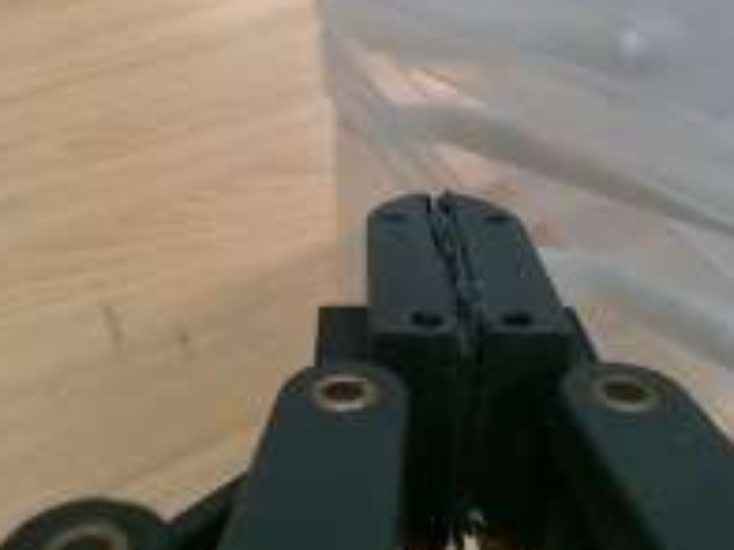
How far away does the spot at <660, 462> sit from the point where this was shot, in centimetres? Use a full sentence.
Looking through the camera, the spot at <660, 462> is about 6.5 centimeters away.
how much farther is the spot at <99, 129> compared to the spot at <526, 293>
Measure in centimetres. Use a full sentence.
The depth of the spot at <99, 129> minus the depth of the spot at <526, 293> comes out to 26.5 centimeters.
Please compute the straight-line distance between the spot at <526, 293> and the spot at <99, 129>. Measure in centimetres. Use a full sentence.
The estimated distance from the spot at <99, 129> to the spot at <526, 293> is 30.5 centimeters.
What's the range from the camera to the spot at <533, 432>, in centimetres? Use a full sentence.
Looking through the camera, the spot at <533, 432> is about 8.3 centimeters away.
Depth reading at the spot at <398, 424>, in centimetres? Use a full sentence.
The picture puts the spot at <398, 424> at a depth of 7.0 centimeters.
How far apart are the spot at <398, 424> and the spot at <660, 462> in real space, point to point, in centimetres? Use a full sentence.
The spot at <660, 462> lies at a distance from the spot at <398, 424> of about 2.1 centimeters.
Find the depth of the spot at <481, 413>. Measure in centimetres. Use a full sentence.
The z-distance from the camera to the spot at <481, 413> is 8.4 centimeters.
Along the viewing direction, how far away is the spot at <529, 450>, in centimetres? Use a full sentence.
The picture puts the spot at <529, 450> at a depth of 8.4 centimeters.
